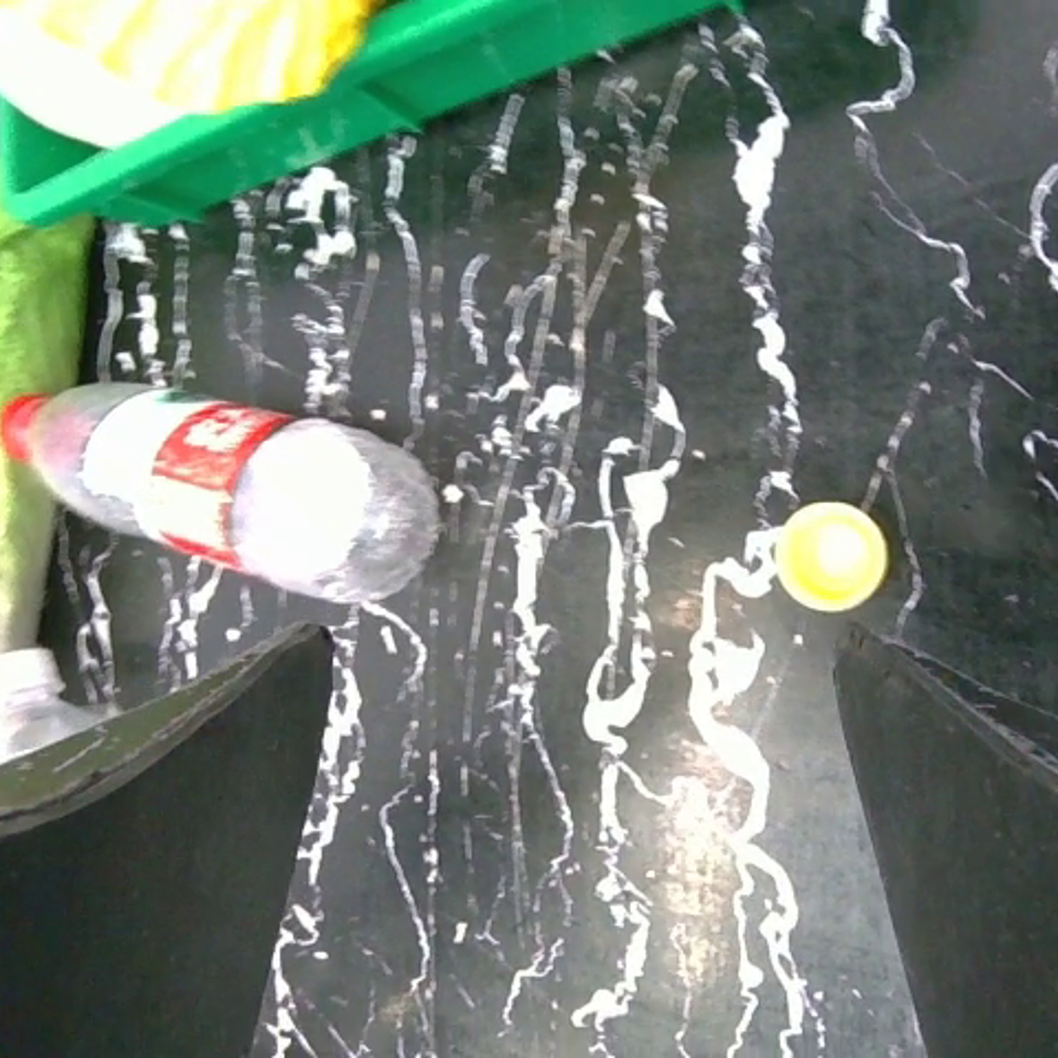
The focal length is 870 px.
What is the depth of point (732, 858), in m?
0.275
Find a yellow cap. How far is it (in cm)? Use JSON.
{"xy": [832, 549], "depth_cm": 24.8}
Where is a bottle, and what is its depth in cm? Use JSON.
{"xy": [307, 505], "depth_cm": 28.1}
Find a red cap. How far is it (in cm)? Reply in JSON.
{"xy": [18, 413], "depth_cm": 37.8}
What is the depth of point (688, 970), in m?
0.282
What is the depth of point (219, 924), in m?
0.103
